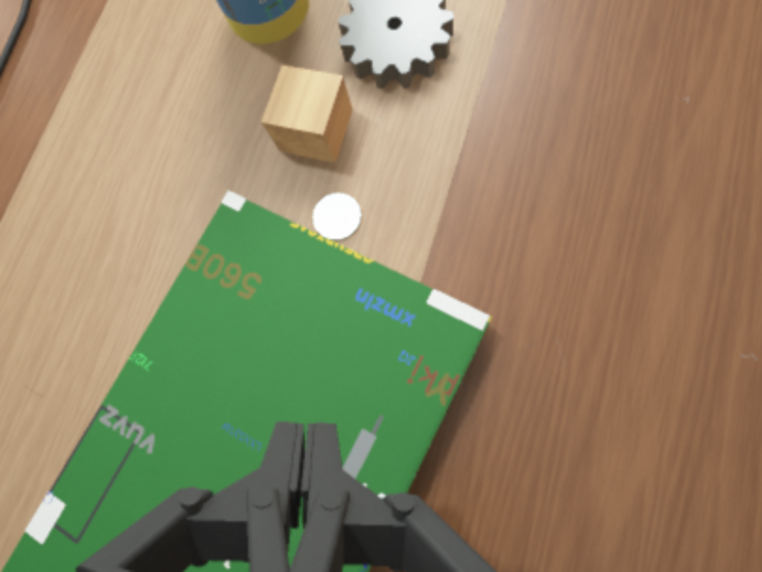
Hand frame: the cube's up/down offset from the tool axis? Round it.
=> Up: 2 inches
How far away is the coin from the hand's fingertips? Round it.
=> 5 inches
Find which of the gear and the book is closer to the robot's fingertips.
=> The book
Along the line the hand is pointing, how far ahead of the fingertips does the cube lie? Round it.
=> 5 inches
